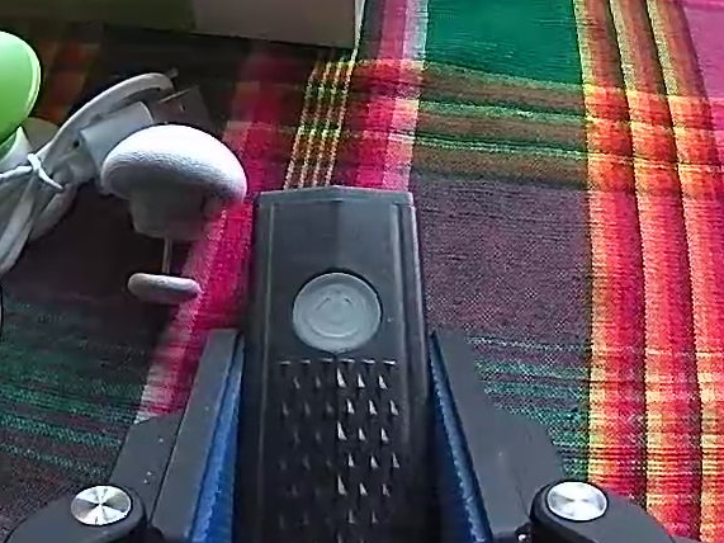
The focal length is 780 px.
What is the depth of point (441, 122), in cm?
16.4
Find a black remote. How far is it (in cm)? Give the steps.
Location: (335, 387)
Opposite edges: (242, 393), (430, 393)
Size in pixels = 430 - 242 = 188 px
Actual size: about 2.6 cm
Distance from the camera = focal length * actual size / size in pixels = 780 * 2.6 / 188 = 10.8 cm
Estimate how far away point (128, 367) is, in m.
0.13
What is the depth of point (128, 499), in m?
0.08
